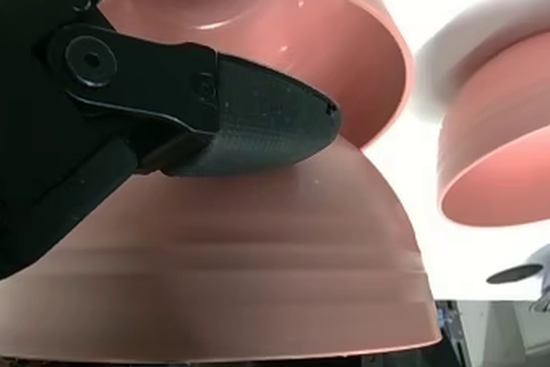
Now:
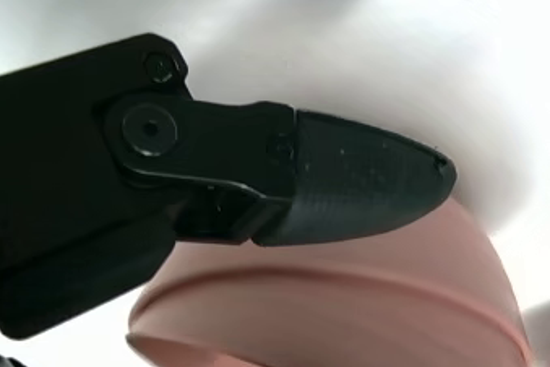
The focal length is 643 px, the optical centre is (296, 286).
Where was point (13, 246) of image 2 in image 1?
on the gripper
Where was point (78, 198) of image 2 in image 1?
on the gripper
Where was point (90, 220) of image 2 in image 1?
on the gripper
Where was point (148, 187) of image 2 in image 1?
on the gripper
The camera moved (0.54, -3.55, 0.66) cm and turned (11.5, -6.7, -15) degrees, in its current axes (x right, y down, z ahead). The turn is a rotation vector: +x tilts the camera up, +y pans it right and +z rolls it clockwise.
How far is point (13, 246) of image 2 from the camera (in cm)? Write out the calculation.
In image 1: it moves with the camera, so can't triangulate
Depth ≈ 7.3 cm
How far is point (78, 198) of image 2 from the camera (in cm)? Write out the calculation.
In image 1: it moves with the camera, so can't triangulate
Depth ≈ 7.8 cm
